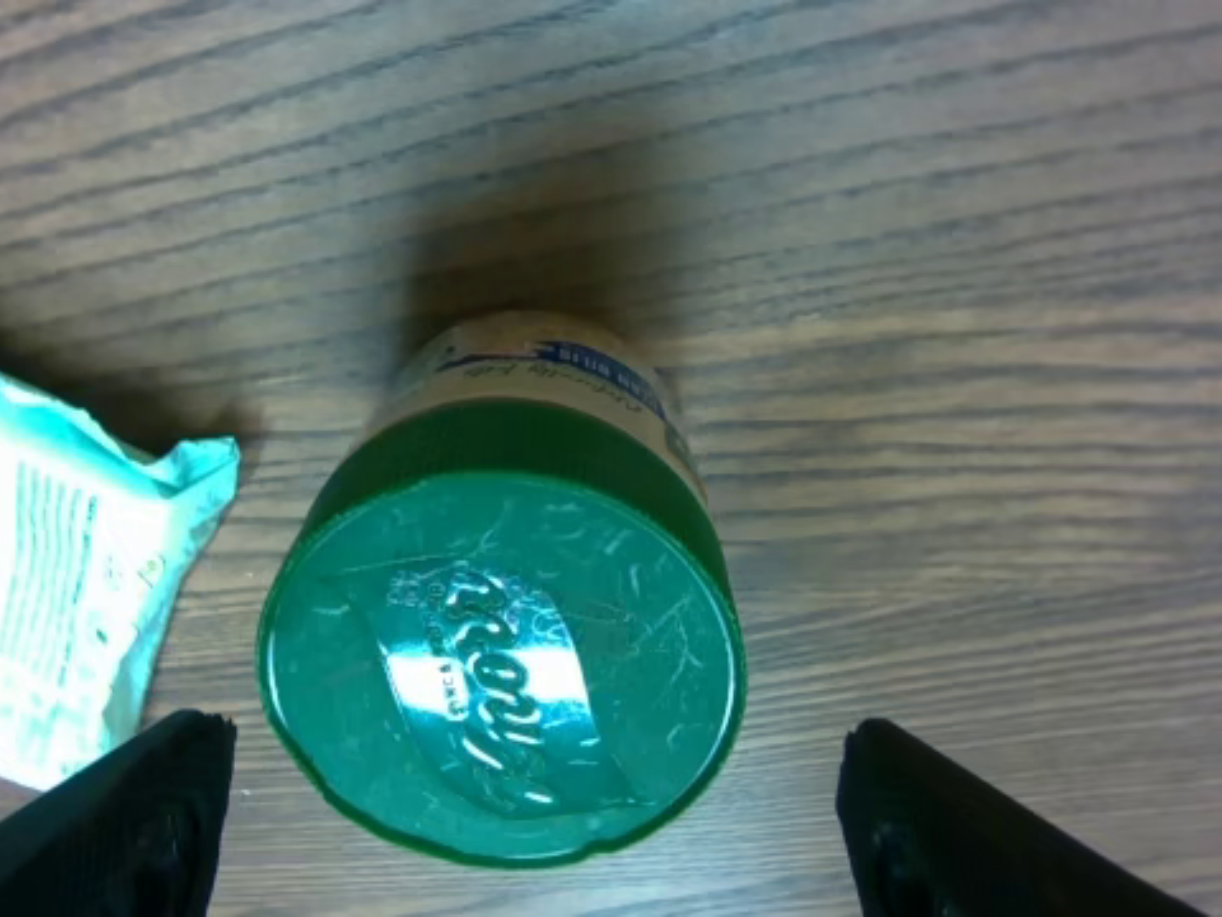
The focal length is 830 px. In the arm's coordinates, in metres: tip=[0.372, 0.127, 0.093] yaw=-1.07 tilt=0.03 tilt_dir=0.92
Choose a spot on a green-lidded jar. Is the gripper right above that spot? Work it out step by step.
Green-lidded jar: pixel (502, 645)
Where the gripper would land: (537, 704)
Offset right in the picture ≈ -0.005 m
Offset up in the picture ≈ 0.008 m
Picture right, in the arm's axes = (cos(yaw), sin(yaw)) = (cos(-1.07), sin(-1.07)) = (0.480, -0.877)
Picture up, in the arm's axes = (-sin(yaw), cos(yaw)) = (0.877, 0.480)
Move = offset right × picture right + offset up × picture up = -0.005 × (0.480, -0.877) + 0.008 × (0.877, 0.480) = (0.005, 0.008) m
New position = tip + move = (0.372, 0.127) + (0.005, 0.008) = (0.377, 0.135) m
Distance to move = √(0.005² + 0.008²) = 0.009 m
Lined up (within 0.02 m)? 0.009 < 0.02, so yes
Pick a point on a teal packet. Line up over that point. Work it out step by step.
Teal packet: pixel (31, 531)
Where the gripper would land: (537, 704)
Offset right in the picture ≈ -0.106 m
Offset up in the picture ≈ -0.011 m (measured in the arm's xy plane; from this camera angle, the point appears above the landing spot)
Picture right, in the arm's axes = (cos(yaw), sin(yaw)) = (cos(-1.07), sin(-1.07)) = (0.480, -0.877)
Picture up, in the arm's axes = (-sin(yaw), cos(yaw)) = (0.877, 0.480)
Move = offset right × picture right + offset up × picture up = -0.106 × (0.480, -0.877) + (-0.011) × (0.877, 0.480) = (-0.061, 0.088) m
New position = tip + move = (0.372, 0.127) + (-0.061, 0.088) = (0.311, 0.215) m
Distance to move = √((-0.061)² + 0.088²) = 0.107 m
Lined up before the move (within 0.02 m)? 0.107 ≥ 0.02, so no
